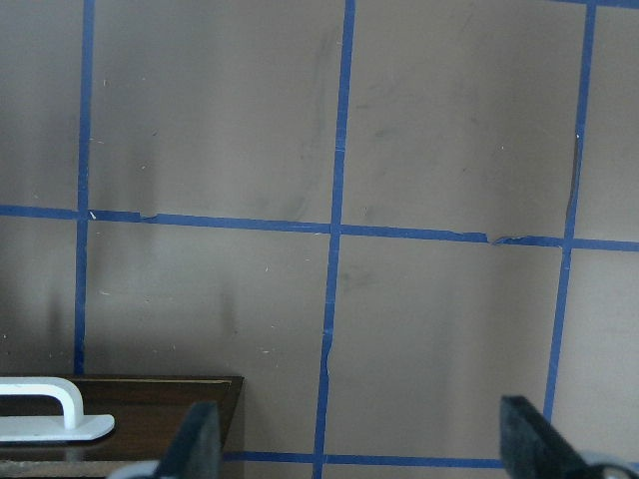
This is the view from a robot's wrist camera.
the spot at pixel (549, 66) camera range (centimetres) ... 45.5
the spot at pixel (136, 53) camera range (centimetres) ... 43.3
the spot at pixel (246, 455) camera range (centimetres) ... 47.7
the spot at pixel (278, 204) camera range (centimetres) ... 45.4
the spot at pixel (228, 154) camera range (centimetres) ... 44.7
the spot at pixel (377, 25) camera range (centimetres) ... 44.2
